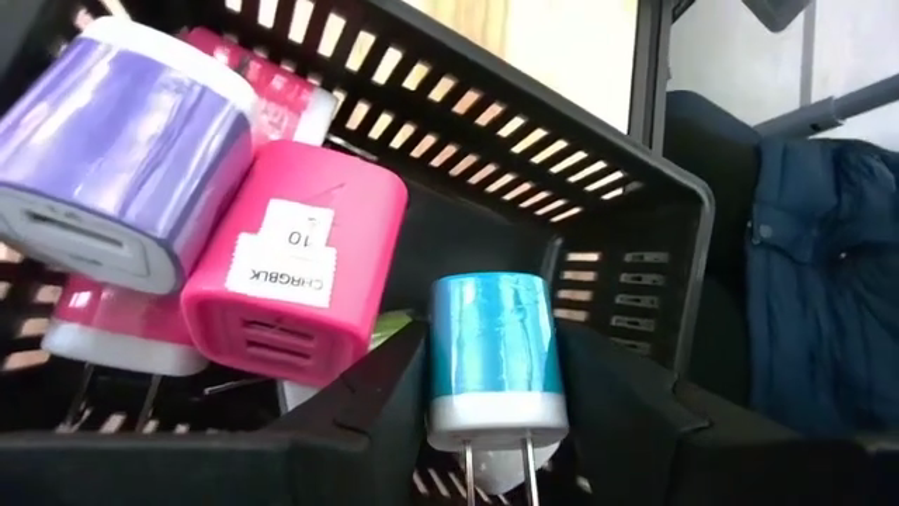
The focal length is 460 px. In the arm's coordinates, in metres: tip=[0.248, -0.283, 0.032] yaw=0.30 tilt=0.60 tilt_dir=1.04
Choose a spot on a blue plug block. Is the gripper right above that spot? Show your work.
Blue plug block: pixel (492, 331)
Going straight down, the gripper lands at: (495, 336)
Error right in the image ≈ -0.009 m
Error up in the image ≈ 0.003 m
Image right, in the arm's axes = (cos(yaw), sin(yaw)) = (cos(0.30), sin(0.30)) = (0.955, 0.296)
Image up, in the arm's axes = (-sin(yaw), cos(yaw)) = (-0.296, 0.955)
Move = error right × image right + error up × image up = -0.009 × (0.955, 0.296) + 0.003 × (-0.296, 0.955) = (-0.009, 0.000) m
Goal = tip + move = (0.248, -0.283) + (-0.009, 0.000) = (0.239, -0.283) m
Length of the move = √((-0.009)² + 0.000²) = 0.009 m
Lined up (within 0.02 m)? 0.009 < 0.02, so yes
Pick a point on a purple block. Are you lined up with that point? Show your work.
Purple block: pixel (120, 146)
Going straight down, the gripper lands at: (495, 336)
Error right in the image ≈ -0.073 m
Error up in the image ≈ 0.033 m
Image right, in the arm's axes = (cos(yaw), sin(yaw)) = (cos(0.30), sin(0.30)) = (0.955, 0.296)
Image up, in the arm's axes = (-sin(yaw), cos(yaw)) = (-0.296, 0.955)
Move = error right × image right + error up × image up = -0.073 × (0.955, 0.296) + 0.033 × (-0.296, 0.955) = (-0.079, 0.010) m
Goal = tip + move = (0.248, -0.283) + (-0.079, 0.010) = (0.169, -0.273) m
Length of the move = √((-0.079)² + 0.010²) = 0.080 m
Lined up (within 0.02 m)? 0.080 ≥ 0.02, so no
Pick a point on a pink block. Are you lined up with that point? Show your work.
Pink block: pixel (297, 267)
Going straight down, the gripper lands at: (495, 336)
Error right in the image ≈ -0.047 m
Error up in the image ≈ 0.016 m
Image right, in the arm's axes = (cos(yaw), sin(yaw)) = (cos(0.30), sin(0.30)) = (0.955, 0.296)
Image up, in the arm's axes = (-sin(yaw), cos(yaw)) = (-0.296, 0.955)
Move = error right × image right + error up × image up = -0.047 × (0.955, 0.296) + 0.016 × (-0.296, 0.955) = (-0.050, 0.001) m
Goal = tip + move = (0.248, -0.283) + (-0.050, 0.001) = (0.198, -0.282) m
Length of the move = √((-0.050)² + 0.001²) = 0.050 m
Lined up (within 0.02 m)? 0.050 ≥ 0.02, so no
